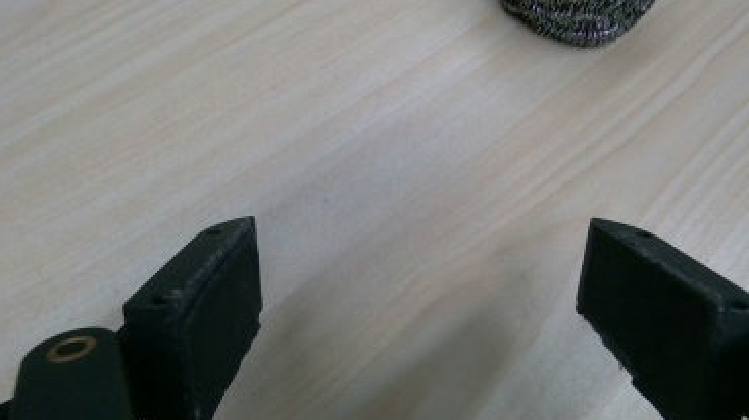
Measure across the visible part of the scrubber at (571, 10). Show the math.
Physical size ≈ 4.6 cm
Edge pixels: (505, 10), (650, 10)
Size in pixels = 650 - 505 = 145 px
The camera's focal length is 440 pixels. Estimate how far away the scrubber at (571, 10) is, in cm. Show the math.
Depth = focal length × physical size / size in pixels = 440 × 4.6 / 145 = 14.0 cm
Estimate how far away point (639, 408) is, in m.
0.116
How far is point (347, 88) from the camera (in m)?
0.146
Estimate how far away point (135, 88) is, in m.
0.142
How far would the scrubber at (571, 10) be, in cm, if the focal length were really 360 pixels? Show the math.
Depth = focal length × physical size / size in pixels = 360 × 4.6 / 145 = 11.4 cm
